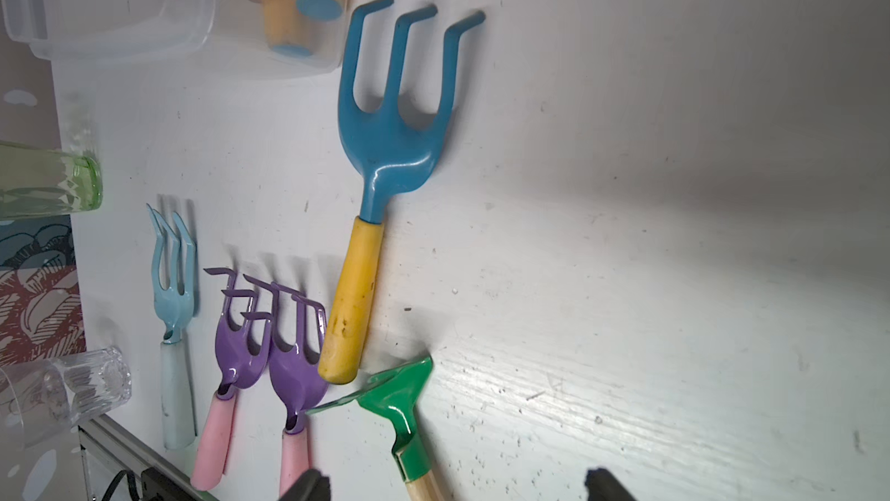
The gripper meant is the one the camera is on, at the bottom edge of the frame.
1. would 4 inches of forward travel leave the gripper short of the pale blue fork at <175, 297>
Yep
2. Measure how far the yellow handle at <349, 323> is from the gripper's fingertips. Roughly is fine.
Approximately 6 inches
